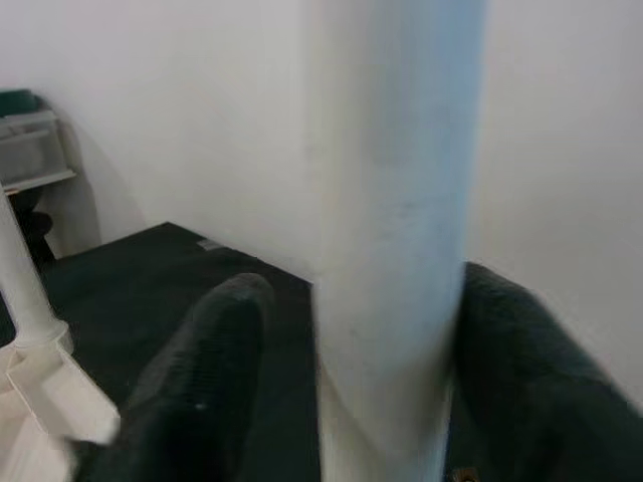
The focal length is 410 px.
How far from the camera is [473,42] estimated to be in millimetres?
63

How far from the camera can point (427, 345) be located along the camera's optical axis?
0.254 feet

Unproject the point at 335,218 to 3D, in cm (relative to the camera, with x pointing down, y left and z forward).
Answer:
(-0.4, -0.2, 7.1)

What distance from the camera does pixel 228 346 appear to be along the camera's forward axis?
0.238 feet

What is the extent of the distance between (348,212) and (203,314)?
3.3cm

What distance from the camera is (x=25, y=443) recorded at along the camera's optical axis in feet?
1.302

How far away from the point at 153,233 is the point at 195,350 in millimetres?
882

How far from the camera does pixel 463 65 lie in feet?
0.207

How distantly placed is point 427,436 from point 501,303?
0.034 metres

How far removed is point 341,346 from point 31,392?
20.12 inches

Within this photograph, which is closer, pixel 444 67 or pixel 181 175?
pixel 444 67

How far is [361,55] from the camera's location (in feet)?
0.198

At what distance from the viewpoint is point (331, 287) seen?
76 mm

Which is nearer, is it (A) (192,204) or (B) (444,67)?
(B) (444,67)

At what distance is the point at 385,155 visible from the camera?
6.4 centimetres

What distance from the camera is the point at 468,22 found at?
6.1 cm

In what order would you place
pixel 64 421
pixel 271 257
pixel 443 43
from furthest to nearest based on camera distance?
pixel 271 257 > pixel 64 421 > pixel 443 43

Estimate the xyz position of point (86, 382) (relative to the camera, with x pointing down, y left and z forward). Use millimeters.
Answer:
(157, 264, 457)

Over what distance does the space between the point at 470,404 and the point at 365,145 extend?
0.051m

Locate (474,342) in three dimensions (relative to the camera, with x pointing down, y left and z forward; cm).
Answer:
(1.8, -2.7, 7.4)

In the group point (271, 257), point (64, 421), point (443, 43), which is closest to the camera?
point (443, 43)

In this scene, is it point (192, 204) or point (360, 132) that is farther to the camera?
point (192, 204)

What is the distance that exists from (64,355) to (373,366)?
528mm
